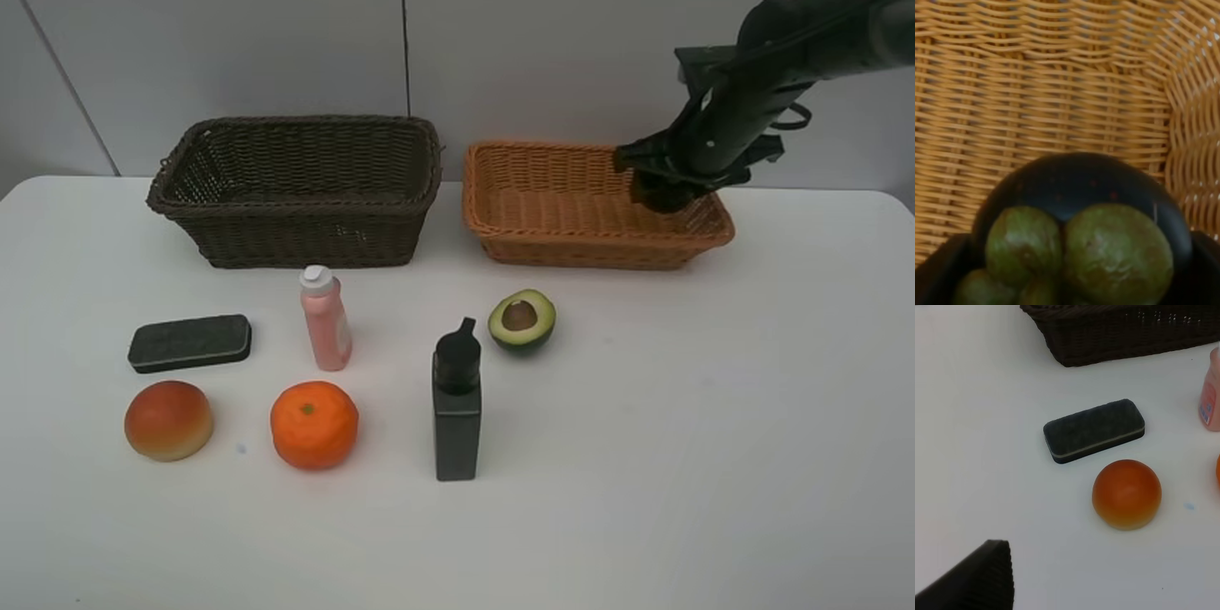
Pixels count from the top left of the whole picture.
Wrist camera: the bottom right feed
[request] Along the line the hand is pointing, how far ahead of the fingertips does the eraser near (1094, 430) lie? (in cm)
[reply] 29.3 centimetres
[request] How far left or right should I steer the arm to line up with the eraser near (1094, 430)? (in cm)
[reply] 3.2 centimetres to the left
